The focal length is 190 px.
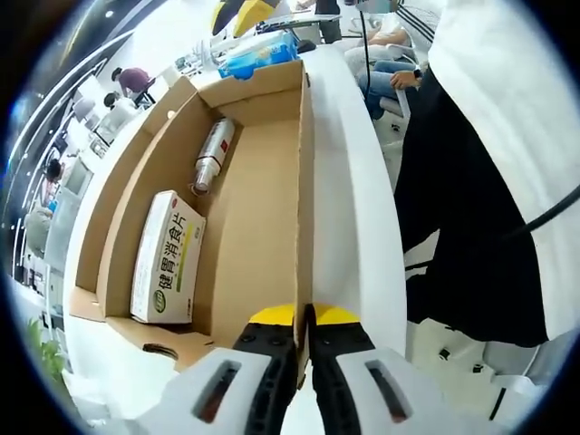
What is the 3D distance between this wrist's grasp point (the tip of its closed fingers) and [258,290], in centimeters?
5.2

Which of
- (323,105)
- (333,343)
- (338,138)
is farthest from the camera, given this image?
(323,105)

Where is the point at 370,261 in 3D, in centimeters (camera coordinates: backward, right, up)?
(-15.8, 6.1, -3.5)

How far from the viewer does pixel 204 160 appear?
20.6 cm

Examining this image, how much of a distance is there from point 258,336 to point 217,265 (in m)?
0.12

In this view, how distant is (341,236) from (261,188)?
10.1 centimetres

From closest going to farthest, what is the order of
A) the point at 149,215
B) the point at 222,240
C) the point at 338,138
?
the point at 149,215, the point at 222,240, the point at 338,138

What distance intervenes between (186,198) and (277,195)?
112mm

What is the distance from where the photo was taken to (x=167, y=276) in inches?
5.23

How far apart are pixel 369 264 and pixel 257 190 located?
0.451ft

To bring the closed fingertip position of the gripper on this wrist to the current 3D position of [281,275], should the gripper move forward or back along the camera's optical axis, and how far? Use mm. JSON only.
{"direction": "forward", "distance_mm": 39}

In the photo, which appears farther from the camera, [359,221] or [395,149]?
[395,149]

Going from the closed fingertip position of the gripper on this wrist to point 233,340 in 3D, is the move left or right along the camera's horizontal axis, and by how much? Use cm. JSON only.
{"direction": "left", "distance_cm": 5.9}

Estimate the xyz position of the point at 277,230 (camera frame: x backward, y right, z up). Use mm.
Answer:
(-182, -22, -9)

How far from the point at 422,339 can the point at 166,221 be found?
1053 mm

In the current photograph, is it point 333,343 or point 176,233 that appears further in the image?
point 176,233

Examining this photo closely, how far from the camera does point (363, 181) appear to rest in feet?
0.62

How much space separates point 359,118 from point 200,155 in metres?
0.22

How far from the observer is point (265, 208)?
7.66 inches

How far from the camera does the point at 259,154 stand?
0.23m

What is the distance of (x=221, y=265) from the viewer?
0.18 metres

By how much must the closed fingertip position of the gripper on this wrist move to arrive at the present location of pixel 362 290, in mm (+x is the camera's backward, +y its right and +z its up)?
(-25, 54, -8)

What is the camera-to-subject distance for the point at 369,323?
13.6cm

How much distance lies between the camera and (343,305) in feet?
0.48

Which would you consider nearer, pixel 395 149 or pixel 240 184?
pixel 240 184

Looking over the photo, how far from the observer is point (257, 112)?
0.24 meters

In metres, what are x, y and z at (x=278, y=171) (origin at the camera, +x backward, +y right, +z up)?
(-0.212, -0.025, 0.056)
